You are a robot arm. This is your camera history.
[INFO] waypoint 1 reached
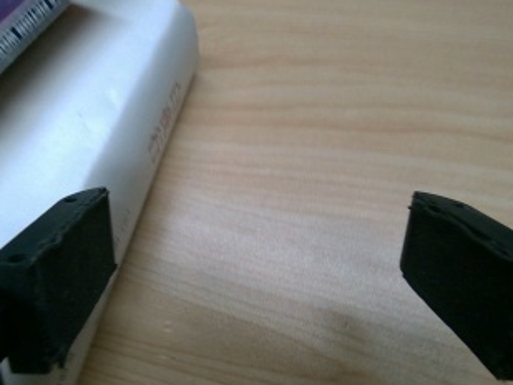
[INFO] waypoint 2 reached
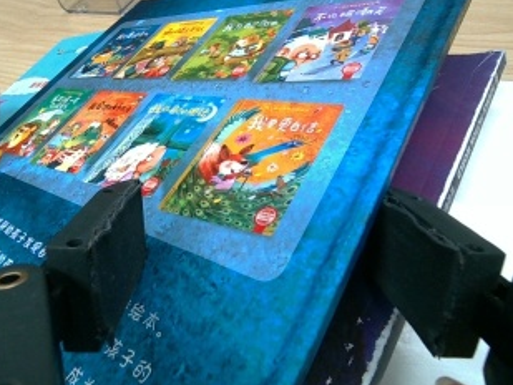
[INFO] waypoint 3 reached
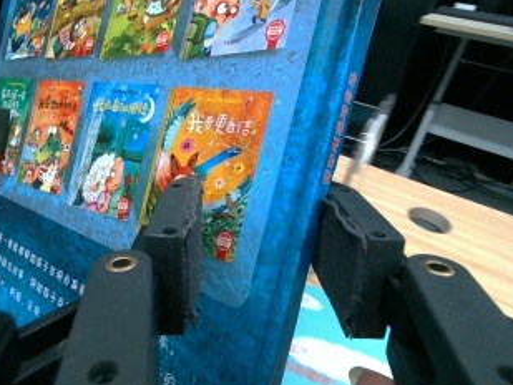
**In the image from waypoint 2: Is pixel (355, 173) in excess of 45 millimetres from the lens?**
Yep.

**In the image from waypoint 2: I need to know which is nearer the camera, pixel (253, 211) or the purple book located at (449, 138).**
Measured from the camera, the closer of pixel (253, 211) and the purple book located at (449, 138) is pixel (253, 211).

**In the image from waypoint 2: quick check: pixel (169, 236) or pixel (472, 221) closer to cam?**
Comparing how far pixel (169, 236) and pixel (472, 221) are from the camera, the nearer is pixel (169, 236).

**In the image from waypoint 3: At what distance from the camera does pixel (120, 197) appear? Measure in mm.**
The z-distance from the camera to pixel (120, 197) is 128 millimetres.

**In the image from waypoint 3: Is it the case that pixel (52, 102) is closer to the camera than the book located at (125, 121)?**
Nope.

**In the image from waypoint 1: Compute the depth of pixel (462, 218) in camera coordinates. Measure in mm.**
Judging by eye, pixel (462, 218) is 78 millimetres from the camera.

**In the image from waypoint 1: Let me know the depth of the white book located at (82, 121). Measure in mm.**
The range from the camera to the white book located at (82, 121) is 111 millimetres.

